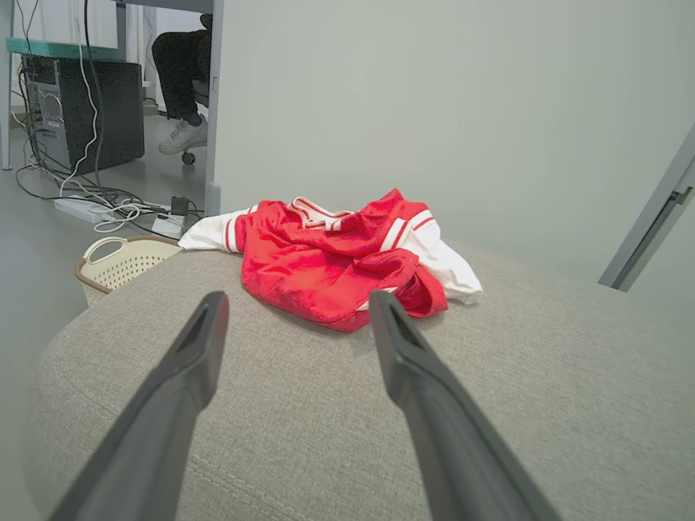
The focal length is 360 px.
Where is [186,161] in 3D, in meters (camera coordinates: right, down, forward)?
(-0.932, -0.580, 1.989)

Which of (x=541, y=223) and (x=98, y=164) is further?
(x=98, y=164)

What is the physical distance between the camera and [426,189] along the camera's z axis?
33.48 inches

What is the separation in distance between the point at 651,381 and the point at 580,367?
0.064 metres

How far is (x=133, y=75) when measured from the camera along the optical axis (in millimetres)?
1634

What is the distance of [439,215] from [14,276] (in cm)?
112.0

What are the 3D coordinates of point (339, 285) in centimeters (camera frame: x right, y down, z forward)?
(-0.8, 2.4, 33.4)

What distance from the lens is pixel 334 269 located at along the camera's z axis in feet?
1.205

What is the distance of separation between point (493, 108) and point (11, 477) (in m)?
1.066

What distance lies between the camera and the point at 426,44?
2.441 ft

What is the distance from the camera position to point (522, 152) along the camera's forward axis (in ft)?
2.539

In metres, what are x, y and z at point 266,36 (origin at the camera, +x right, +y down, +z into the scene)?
(-0.186, -0.518, 0.815)

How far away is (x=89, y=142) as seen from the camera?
148.4cm

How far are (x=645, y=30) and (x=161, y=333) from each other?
35.10 inches

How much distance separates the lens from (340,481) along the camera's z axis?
202mm

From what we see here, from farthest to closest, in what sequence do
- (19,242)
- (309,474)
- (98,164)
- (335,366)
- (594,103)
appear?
1. (98,164)
2. (19,242)
3. (594,103)
4. (335,366)
5. (309,474)

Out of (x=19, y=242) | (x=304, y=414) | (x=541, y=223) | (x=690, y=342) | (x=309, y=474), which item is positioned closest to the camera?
(x=309, y=474)

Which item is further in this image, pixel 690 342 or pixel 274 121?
pixel 274 121

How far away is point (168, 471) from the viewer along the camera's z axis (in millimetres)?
56

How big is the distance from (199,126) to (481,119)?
1626 millimetres

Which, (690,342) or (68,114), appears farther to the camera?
(68,114)

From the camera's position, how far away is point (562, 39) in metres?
0.687

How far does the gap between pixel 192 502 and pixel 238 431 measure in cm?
4.6
